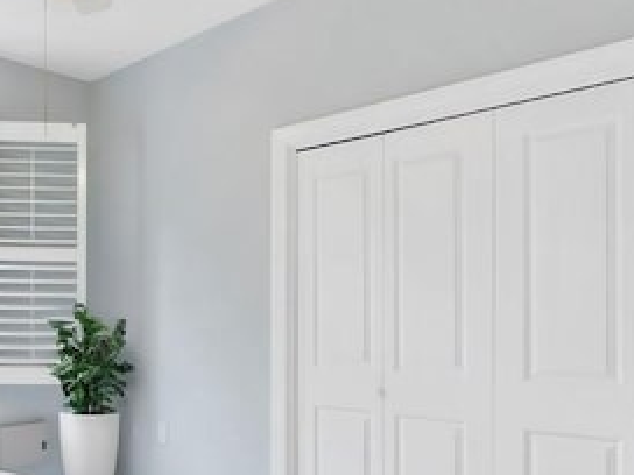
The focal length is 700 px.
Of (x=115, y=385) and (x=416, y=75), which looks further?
(x=115, y=385)

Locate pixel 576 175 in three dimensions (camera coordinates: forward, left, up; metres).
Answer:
(2.89, -0.90, 0.20)

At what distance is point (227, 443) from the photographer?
3767 millimetres

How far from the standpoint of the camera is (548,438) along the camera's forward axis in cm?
285

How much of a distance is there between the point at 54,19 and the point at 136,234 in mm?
1345

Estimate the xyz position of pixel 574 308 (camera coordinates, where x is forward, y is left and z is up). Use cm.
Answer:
(284, -90, -28)

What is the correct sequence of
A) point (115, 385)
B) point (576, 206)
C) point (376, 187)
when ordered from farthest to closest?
point (115, 385) → point (376, 187) → point (576, 206)

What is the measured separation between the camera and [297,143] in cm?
365

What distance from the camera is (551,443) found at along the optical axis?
284 cm

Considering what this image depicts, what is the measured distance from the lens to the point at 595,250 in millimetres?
2821

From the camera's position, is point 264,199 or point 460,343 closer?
point 460,343

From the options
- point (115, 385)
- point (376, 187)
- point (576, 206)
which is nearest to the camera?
point (576, 206)

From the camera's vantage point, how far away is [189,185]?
4.11 meters

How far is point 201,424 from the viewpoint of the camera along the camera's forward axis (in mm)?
3894

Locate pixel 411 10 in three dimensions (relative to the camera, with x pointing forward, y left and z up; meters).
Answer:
(3.36, -0.36, 0.97)

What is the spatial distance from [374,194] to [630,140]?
1.01 metres

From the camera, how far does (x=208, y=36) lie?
13.4ft

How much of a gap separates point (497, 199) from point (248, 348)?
145cm

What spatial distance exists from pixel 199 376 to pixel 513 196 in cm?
192

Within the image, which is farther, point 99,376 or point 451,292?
point 99,376

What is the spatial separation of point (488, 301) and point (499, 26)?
1086 millimetres

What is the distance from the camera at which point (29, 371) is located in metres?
3.99

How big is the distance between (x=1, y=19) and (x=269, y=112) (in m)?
1.55
